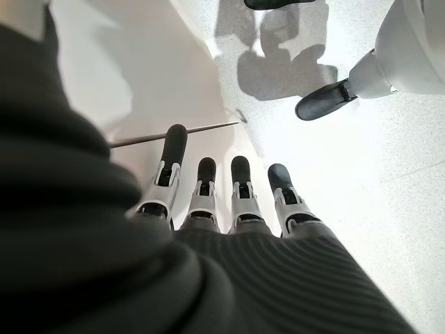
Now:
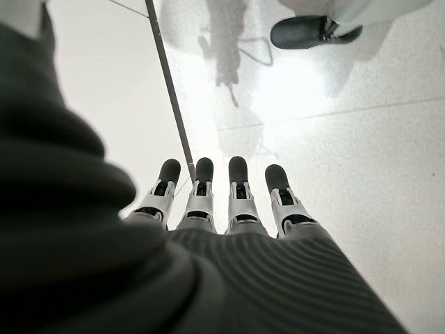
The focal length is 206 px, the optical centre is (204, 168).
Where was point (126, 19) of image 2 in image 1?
[230, 130]
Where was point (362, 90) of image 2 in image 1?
out of view
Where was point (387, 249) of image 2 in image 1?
out of view
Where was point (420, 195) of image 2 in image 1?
out of view
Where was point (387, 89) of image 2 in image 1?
out of view
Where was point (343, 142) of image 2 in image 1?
out of view
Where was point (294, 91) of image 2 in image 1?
[390, 148]
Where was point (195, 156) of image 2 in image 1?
hidden
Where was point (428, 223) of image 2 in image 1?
out of view
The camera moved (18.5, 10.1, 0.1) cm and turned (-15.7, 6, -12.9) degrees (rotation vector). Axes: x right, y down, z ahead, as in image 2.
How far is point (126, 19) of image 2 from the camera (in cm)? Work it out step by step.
Same point in image 1: (230, 130)
Lens distortion: small
With the camera's turn undone = (230, 130) rotated by (15.7, -6, 12.9) degrees = (225, 73)
Disparity in x = 225 - 126 = 99 px
Pixels from centre = 225 - 204 = 21 px
Depth = (focal length · move right - pixels from centre · move ahead) / disparity = (206 · 18.5 - 21 · 0.1) / 99 = (3811 - 2.1) / 99 = 3808.9 / 99 = 38.5 cm
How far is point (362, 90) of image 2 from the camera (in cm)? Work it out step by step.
Same point in image 1: out of view, so can't triangulate
Estimated depth ≈ 47.3 cm
